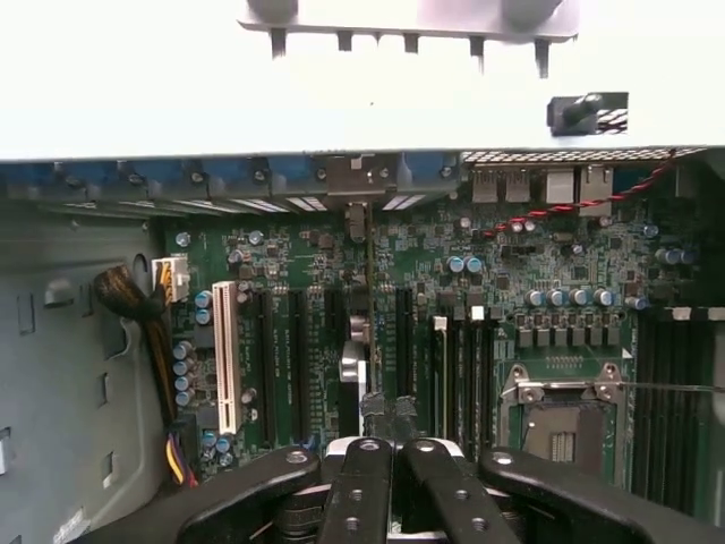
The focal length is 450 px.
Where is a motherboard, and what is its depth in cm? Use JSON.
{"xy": [444, 317], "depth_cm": 24.1}
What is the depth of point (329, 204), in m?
0.197
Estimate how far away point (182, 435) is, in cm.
24.5
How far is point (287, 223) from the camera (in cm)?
25.5
